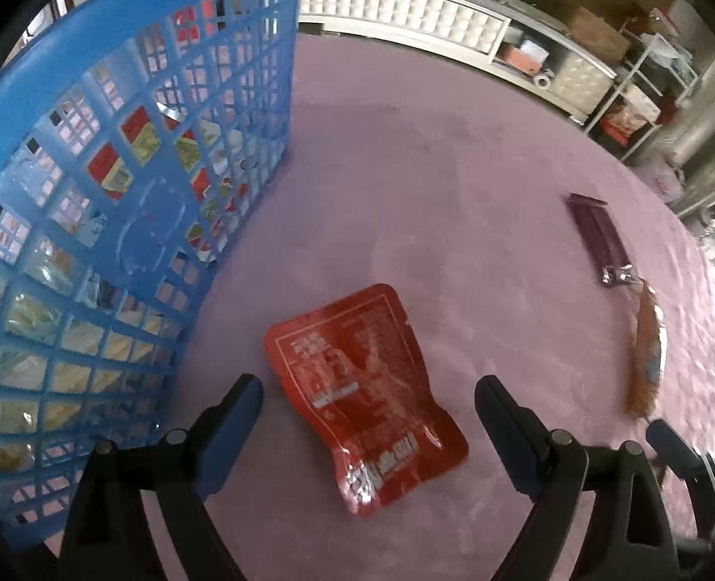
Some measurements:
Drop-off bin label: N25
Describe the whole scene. A gripper with dark fingers reaches over a pinkish-purple surface toward a shiny red packet. A blue plastic basket holding various packaged items stands on the left, and two more wrapped items lie on the right. In the background there are a pale textured panel and a metal rack with things on it.
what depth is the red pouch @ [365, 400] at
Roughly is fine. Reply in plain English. About 108 millimetres.
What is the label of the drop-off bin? The drop-off bin's label is N25.
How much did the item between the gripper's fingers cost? The photo doesn't show a price, so I can't tell what it cost.
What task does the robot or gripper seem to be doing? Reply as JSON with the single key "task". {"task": "picking up packaged items from the table, possibly to put them in the basket"}
